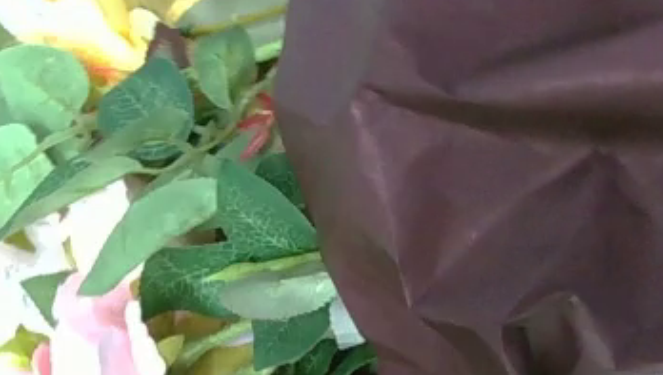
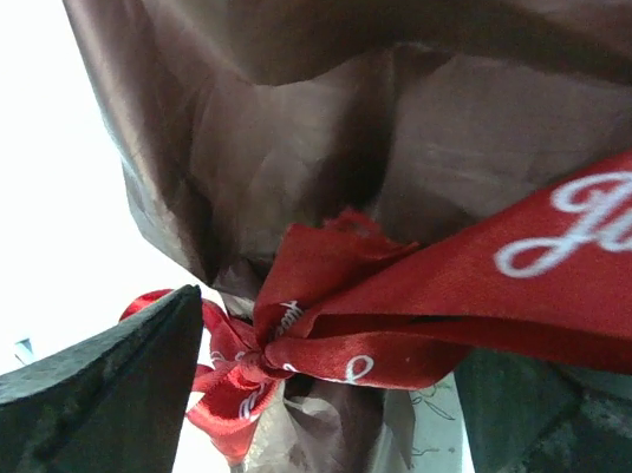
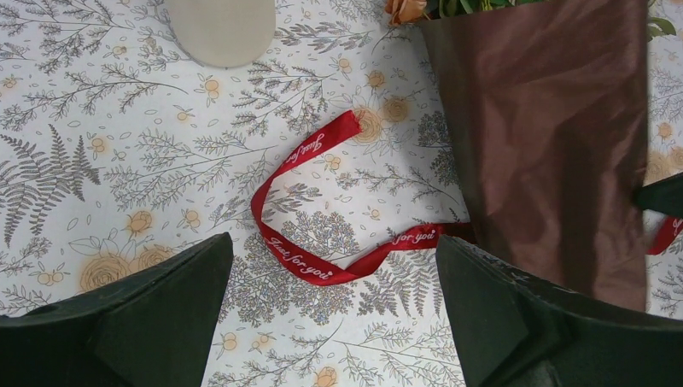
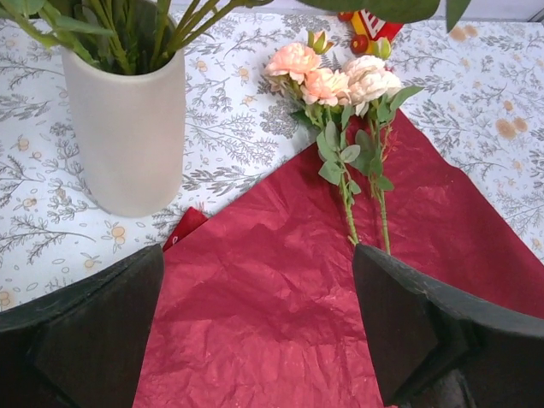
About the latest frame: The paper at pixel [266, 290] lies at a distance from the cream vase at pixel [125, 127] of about 23.7 centimeters.
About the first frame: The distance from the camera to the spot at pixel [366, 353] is 23.8 centimeters.
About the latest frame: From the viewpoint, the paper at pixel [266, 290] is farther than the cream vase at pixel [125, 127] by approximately 16.2 centimeters.
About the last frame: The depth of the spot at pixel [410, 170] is 53.0 centimeters.
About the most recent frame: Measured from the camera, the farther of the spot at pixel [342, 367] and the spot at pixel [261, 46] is the spot at pixel [261, 46].
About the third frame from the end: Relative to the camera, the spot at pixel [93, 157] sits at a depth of 33.7 centimeters.
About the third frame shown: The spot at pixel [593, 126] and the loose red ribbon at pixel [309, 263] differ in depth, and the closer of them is the spot at pixel [593, 126].
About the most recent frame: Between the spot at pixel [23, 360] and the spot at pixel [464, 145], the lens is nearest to the spot at pixel [23, 360].
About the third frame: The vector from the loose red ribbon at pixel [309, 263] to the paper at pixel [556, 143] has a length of 23.2 centimeters.
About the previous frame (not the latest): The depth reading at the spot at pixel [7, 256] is 30.3 centimeters.
